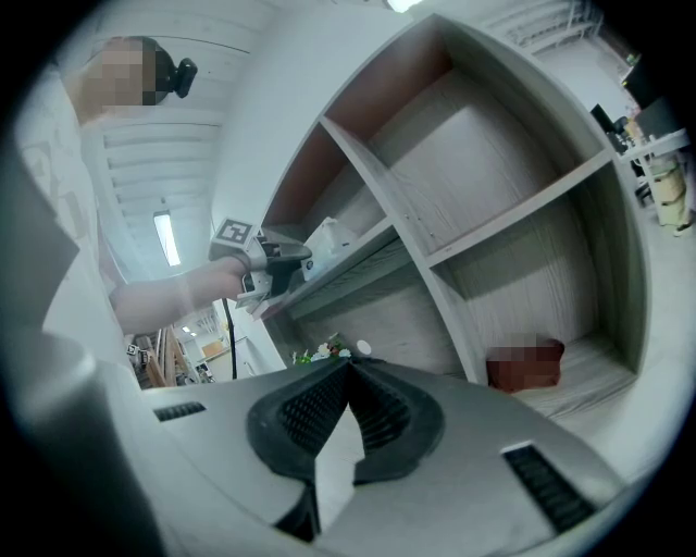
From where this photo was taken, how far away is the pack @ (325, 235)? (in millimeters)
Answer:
About 307 millimeters.
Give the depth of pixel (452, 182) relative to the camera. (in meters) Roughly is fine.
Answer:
About 0.23 meters.
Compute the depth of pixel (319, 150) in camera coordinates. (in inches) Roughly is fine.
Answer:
About 11 inches.
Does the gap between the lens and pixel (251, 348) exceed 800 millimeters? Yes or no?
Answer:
Yes.
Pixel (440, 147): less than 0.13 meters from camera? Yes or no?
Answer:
No.
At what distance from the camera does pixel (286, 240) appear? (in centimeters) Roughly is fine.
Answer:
About 44 centimeters.
